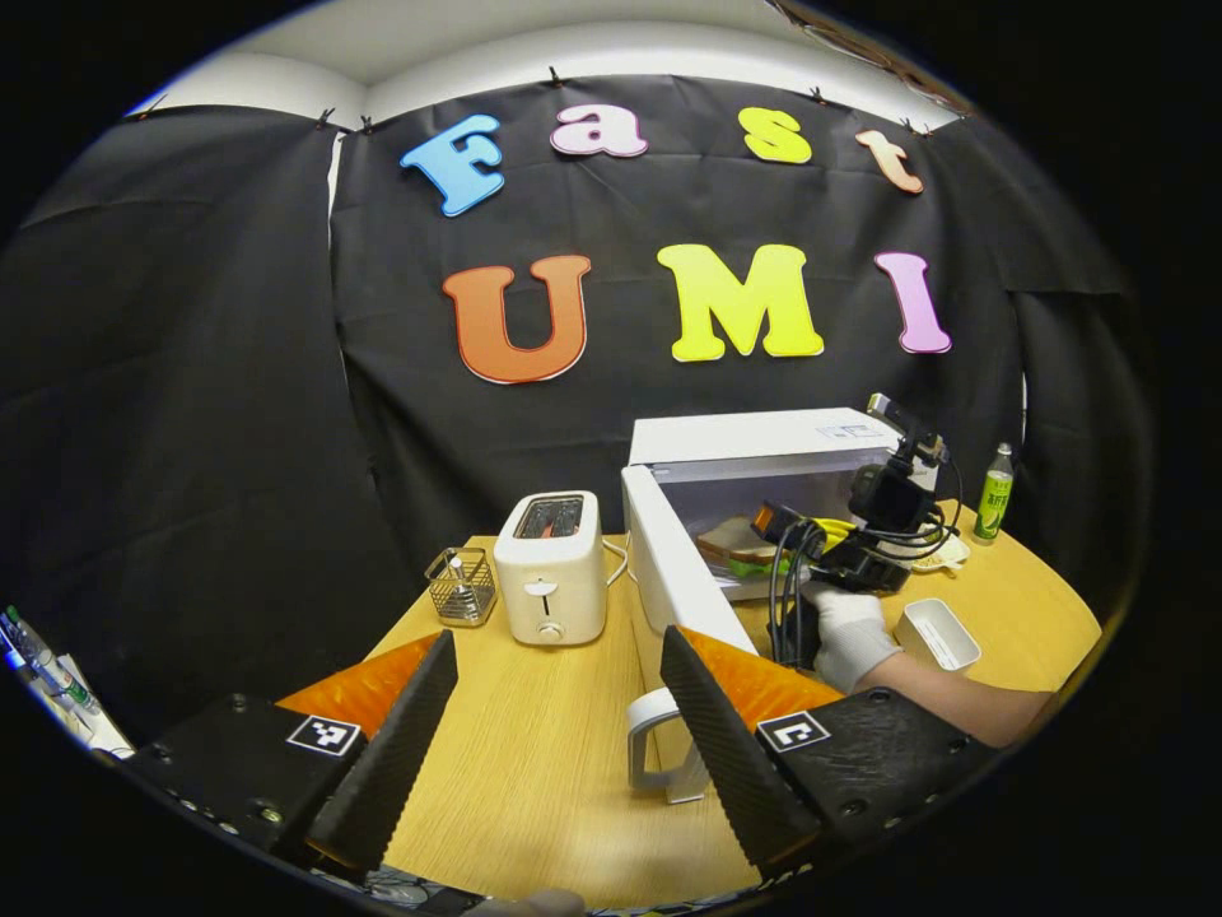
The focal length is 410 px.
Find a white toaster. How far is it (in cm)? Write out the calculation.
Pixel: (550, 552)
Edges: (497, 574), (603, 564)
Size in pixels = sqrt((603 - 497)^2 + (574 - 564)^2) = 106 px
Actual size ≈ 12.5 cm
Depth = focal length * actual size / size in pixels = 410 * 12.5 / 106 = 48.3 cm
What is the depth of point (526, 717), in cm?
36.4
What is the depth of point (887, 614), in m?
0.396
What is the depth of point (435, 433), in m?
0.841
